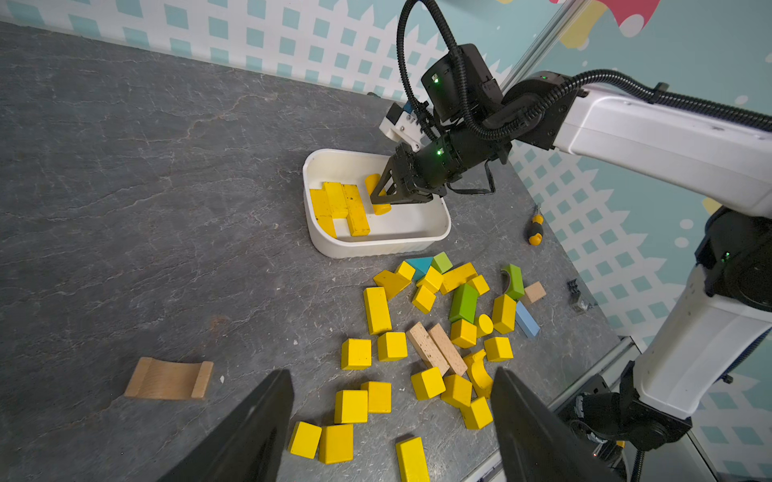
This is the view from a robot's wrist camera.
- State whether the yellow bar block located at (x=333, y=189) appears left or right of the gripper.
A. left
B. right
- A. left
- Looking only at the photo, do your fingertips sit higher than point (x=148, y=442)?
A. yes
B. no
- A. yes
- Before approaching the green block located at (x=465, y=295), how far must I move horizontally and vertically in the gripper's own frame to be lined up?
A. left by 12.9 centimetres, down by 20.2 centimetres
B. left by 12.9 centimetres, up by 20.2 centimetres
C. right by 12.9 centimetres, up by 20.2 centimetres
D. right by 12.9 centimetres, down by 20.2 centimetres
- D. right by 12.9 centimetres, down by 20.2 centimetres
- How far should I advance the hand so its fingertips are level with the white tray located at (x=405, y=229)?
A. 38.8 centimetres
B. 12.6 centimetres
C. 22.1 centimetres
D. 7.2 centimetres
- A. 38.8 centimetres
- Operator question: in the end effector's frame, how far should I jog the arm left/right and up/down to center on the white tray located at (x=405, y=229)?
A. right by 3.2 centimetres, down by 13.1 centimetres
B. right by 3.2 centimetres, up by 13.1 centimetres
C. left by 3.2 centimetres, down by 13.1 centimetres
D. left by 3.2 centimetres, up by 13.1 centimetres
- A. right by 3.2 centimetres, down by 13.1 centimetres
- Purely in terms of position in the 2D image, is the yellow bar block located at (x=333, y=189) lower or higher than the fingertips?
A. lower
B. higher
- B. higher
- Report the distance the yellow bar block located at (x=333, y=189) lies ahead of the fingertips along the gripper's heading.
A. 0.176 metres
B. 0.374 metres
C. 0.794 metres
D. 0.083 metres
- B. 0.374 metres
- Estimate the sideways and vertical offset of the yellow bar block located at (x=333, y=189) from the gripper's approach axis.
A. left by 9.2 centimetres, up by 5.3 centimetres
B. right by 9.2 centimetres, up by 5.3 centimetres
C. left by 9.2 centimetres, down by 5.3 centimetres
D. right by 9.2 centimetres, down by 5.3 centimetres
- C. left by 9.2 centimetres, down by 5.3 centimetres
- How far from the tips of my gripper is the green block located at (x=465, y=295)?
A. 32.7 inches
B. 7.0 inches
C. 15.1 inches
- C. 15.1 inches
